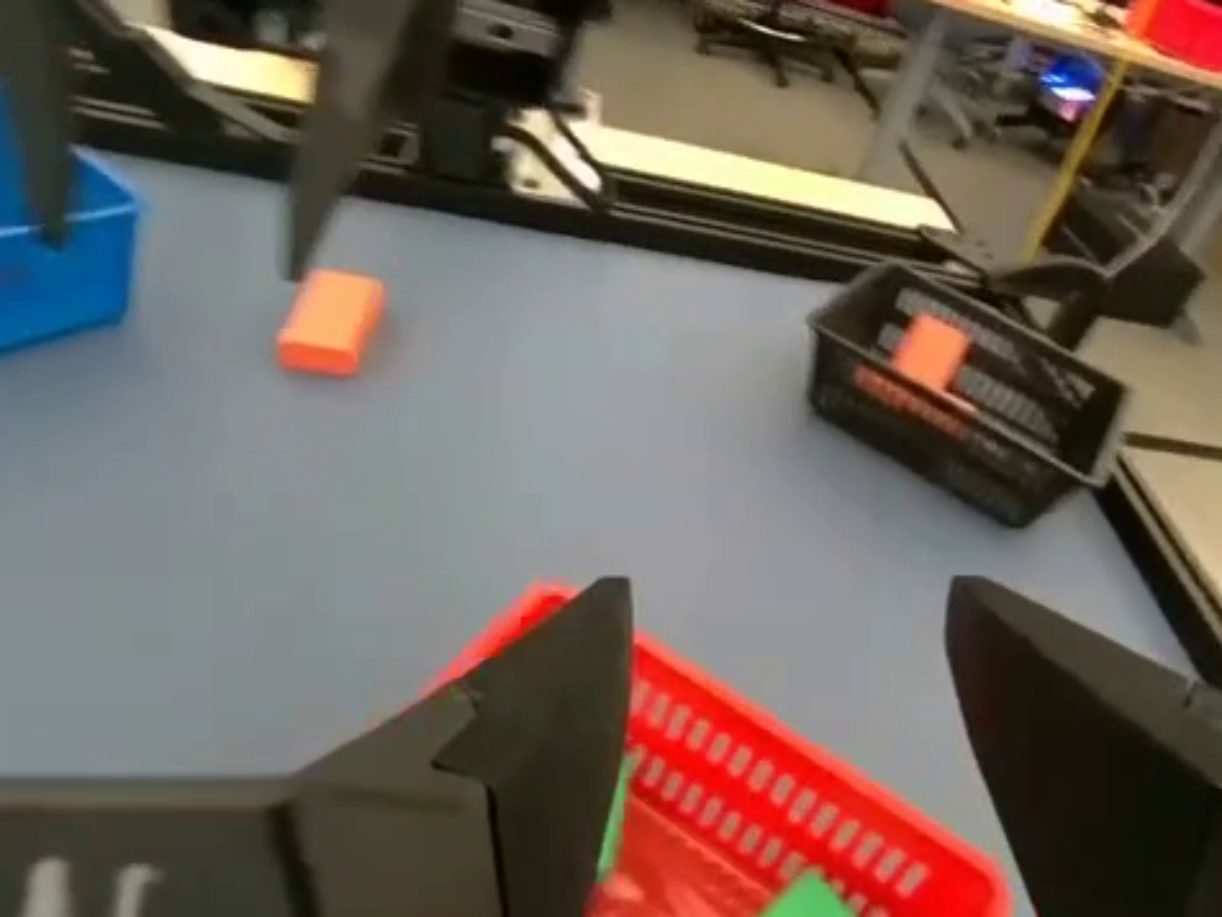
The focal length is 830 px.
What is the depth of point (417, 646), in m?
0.28
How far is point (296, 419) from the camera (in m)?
0.34
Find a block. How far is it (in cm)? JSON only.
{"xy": [337, 309], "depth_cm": 37.7}
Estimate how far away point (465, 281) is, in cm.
44.3
